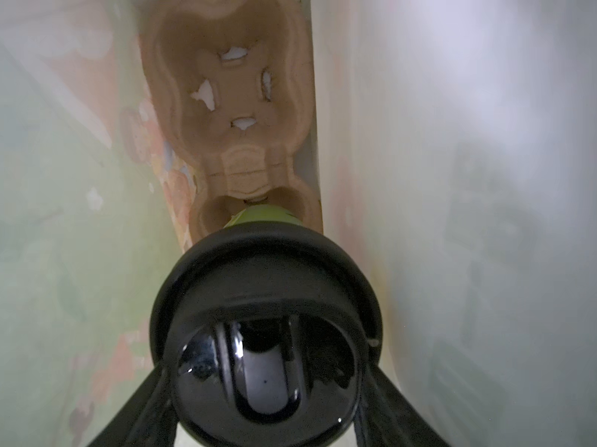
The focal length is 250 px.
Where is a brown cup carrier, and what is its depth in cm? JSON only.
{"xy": [226, 51], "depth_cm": 18.7}
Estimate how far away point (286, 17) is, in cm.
15.7
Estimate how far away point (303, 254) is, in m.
0.083
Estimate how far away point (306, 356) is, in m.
0.074
